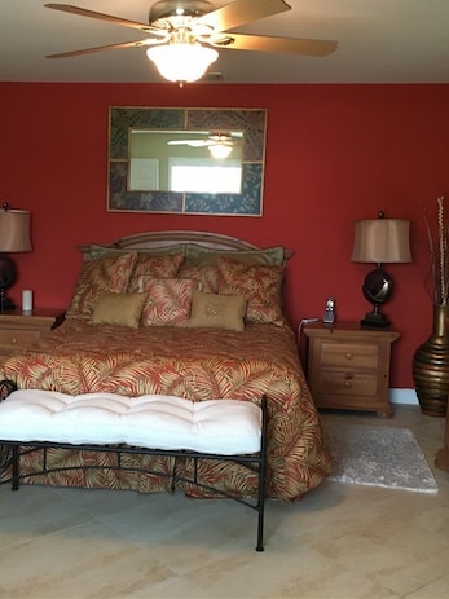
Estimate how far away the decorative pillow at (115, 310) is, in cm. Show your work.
Endpoints: (92, 310), (143, 310)
True size ≈ 34.0 cm
Size in pixels = 143 − 92 = 51 px
Focal length ≈ 630 px
Distance from the camera = focal length × true size ÷ size in pixels = 630 × 34.0 ÷ 51 = 420.0 cm
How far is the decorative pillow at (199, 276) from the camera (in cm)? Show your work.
Endpoints: (178, 275), (221, 280)
True size ≈ 31.2 cm
Size in pixels = √((221 − 178)² + (280 − 275)²) = 43 px
Distance from the camera = focal length × true size ÷ size in pixels = 630 × 31.2 ÷ 43 = 457.1 cm
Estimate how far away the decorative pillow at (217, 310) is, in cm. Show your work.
Endpoints: (190, 307), (245, 313)
True size ≈ 36.9 cm
Size in pixels = √((245 − 190)² + (313 − 307)²) = 55 px
Distance from the camera = focal length × true size ÷ size in pixels = 630 × 36.9 ÷ 55 = 422.7 cm
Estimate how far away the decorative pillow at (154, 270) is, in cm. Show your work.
Endpoints: (131, 287), (184, 254)
True size ≈ 45.2 cm
Size in pixels = √((184 − 131)² + (287 − 254)²) = 62 px
Distance from the camera = focal length × true size ÷ size in pixels = 630 × 45.2 ÷ 62 = 459.3 cm
